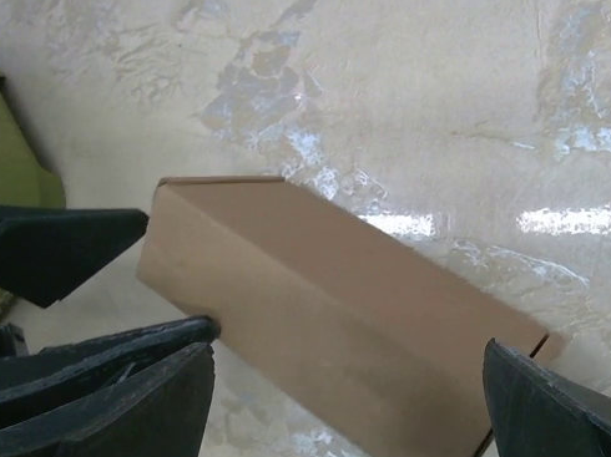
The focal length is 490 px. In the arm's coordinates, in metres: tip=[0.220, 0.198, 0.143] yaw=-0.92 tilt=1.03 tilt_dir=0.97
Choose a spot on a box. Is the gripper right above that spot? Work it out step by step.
Box: at (367, 333)
Going straight down, the gripper lands at: (387, 349)
Offset right in the picture ~ -0.007 m
Offset up in the picture ~ 0.005 m
Picture right, in the arm's axes = (cos(yaw), sin(yaw)) = (cos(-0.92), sin(-0.92)) = (0.606, -0.796)
Picture up, in the arm's axes = (-sin(yaw), cos(yaw)) = (0.796, 0.606)
Move = offset right * picture right + offset up * picture up = -0.007 * (0.606, -0.796) + 0.005 * (0.796, 0.606) = (0.000, 0.009) m
New position = tip + move = (0.220, 0.198) + (0.000, 0.009) = (0.220, 0.207) m
Distance to move = sqrt(0.000**2 + 0.009**2) = 0.009 m
Lined up (within 0.02 m)? 0.009 < 0.02, so yes
